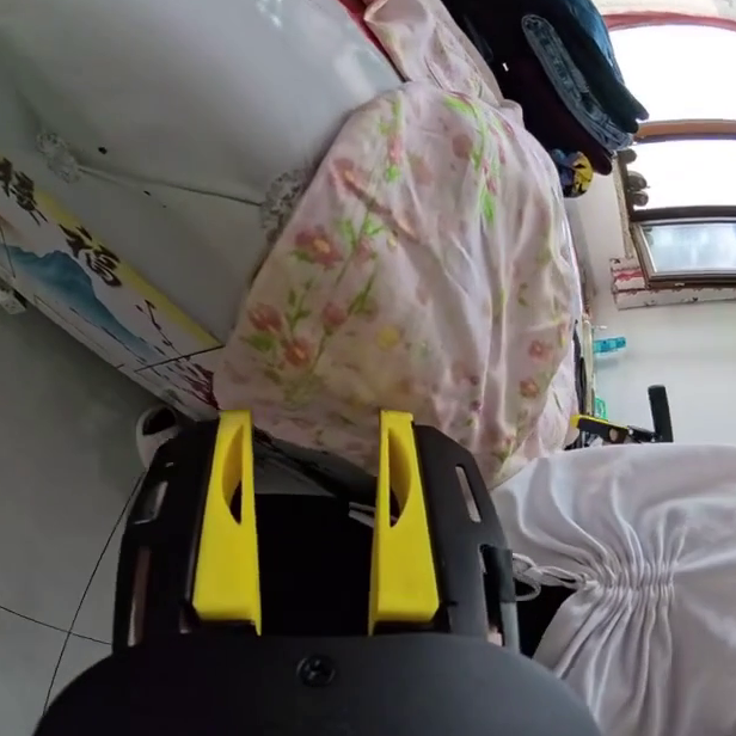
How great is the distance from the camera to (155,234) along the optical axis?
0.388 ft

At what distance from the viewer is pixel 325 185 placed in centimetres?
10.6

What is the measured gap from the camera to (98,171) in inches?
3.52

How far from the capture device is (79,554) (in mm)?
451

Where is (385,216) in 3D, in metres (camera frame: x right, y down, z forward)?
(0.008, -0.059, 0.126)

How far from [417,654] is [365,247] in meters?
0.124

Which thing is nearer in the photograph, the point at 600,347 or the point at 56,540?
the point at 56,540

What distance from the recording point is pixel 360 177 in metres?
0.113

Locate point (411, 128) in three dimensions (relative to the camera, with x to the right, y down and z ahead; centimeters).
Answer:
(2.2, -10.5, 12.9)

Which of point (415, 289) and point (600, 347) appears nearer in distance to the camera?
point (415, 289)

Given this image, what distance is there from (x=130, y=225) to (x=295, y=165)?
0.080 meters

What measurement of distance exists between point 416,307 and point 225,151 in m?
0.097

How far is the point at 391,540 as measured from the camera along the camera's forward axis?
0.237ft

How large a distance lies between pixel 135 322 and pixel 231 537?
231mm

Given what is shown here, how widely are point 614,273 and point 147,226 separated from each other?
2.445m

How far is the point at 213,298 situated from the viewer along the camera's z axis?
0.151 metres

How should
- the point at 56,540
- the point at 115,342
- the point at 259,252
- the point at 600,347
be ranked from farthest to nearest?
the point at 600,347, the point at 56,540, the point at 115,342, the point at 259,252

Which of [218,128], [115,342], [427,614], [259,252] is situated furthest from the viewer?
[115,342]

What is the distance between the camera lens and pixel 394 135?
0.398 feet

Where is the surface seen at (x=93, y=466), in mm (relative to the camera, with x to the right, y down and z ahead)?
(-556, 187, 517)

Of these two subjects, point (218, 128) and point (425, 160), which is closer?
point (218, 128)

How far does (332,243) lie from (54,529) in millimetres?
759

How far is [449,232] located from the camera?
15.0cm
